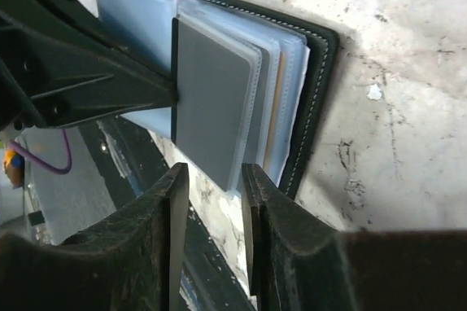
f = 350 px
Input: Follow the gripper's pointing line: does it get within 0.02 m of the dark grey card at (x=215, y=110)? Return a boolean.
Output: True
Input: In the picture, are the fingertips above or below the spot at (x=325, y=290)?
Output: Above.
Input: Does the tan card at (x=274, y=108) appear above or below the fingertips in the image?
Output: Above.
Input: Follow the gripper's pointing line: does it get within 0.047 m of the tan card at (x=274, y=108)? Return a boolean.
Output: True
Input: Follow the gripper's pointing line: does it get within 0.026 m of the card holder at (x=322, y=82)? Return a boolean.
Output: False
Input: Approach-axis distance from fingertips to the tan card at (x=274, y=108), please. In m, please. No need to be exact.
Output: 0.02 m.
